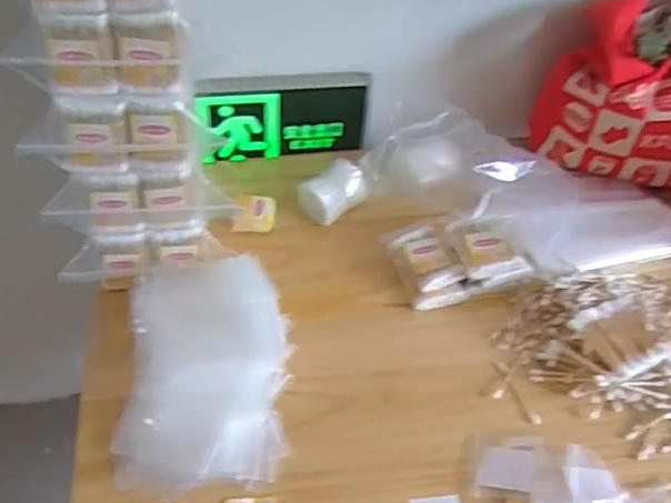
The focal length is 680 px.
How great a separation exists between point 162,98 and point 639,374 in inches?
19.52

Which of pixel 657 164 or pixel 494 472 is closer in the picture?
pixel 494 472

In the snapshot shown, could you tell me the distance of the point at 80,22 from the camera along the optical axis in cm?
54.7

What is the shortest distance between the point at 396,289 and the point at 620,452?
0.257 m

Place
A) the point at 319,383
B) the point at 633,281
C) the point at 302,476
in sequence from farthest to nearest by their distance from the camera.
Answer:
the point at 633,281 → the point at 319,383 → the point at 302,476

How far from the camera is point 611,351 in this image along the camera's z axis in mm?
648

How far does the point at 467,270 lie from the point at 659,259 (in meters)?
0.240

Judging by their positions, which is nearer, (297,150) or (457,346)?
(457,346)

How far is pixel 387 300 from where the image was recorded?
0.713m

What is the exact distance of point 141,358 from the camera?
0.616 metres

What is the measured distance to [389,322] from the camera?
2.290 feet

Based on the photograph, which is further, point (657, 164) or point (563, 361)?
point (657, 164)

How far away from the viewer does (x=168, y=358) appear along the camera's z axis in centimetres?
61.4

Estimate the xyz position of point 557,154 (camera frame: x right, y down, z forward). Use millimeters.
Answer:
(274, -120, 858)

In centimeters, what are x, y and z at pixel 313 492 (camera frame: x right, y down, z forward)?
(-1.9, 20.5, 57.8)

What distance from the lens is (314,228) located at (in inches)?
31.22

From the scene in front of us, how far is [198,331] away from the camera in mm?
630

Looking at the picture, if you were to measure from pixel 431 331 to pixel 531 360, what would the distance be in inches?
3.96

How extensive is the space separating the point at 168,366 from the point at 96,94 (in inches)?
9.78

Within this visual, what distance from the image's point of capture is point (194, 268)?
679 mm

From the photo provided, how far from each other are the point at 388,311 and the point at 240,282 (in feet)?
0.513

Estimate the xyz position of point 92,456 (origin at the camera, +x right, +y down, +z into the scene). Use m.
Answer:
(-0.218, 0.185, 0.602)

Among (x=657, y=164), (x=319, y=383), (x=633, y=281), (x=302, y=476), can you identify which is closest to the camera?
(x=302, y=476)
